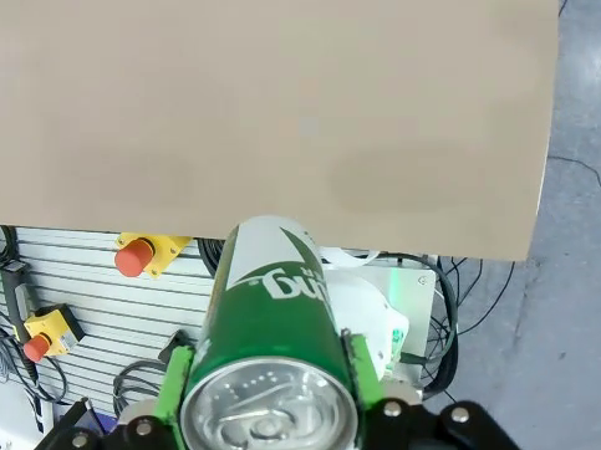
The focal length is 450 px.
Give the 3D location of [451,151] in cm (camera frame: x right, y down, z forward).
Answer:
(11.7, -5.8, 33.1)

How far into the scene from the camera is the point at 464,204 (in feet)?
1.14

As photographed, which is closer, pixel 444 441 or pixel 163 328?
pixel 444 441

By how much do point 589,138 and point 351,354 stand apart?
50.58 inches

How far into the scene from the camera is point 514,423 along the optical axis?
5.114 ft

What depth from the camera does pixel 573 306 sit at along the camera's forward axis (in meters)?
1.30

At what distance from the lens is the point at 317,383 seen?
0.397ft

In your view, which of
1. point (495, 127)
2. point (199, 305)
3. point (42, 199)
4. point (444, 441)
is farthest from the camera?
point (199, 305)

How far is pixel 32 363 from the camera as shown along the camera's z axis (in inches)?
28.72

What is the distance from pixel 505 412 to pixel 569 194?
90.9 cm

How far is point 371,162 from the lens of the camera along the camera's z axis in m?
0.35

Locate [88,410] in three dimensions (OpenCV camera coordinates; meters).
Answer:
(-0.356, 0.313, 0.652)

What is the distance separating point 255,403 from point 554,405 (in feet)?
6.02

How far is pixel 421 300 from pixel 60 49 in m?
0.48

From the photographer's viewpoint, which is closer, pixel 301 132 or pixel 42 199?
pixel 301 132

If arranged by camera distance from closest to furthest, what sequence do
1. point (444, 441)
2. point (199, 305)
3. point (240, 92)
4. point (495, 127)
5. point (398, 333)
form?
point (444, 441) → point (495, 127) → point (240, 92) → point (398, 333) → point (199, 305)

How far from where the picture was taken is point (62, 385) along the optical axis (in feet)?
2.64

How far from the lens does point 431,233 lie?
14.33 inches

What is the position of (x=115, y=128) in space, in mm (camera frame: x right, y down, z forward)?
(-168, -89, 379)

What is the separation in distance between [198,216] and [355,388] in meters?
0.30

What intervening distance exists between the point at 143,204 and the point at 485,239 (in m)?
0.31

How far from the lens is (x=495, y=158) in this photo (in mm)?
326

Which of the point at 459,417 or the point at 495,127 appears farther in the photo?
the point at 495,127
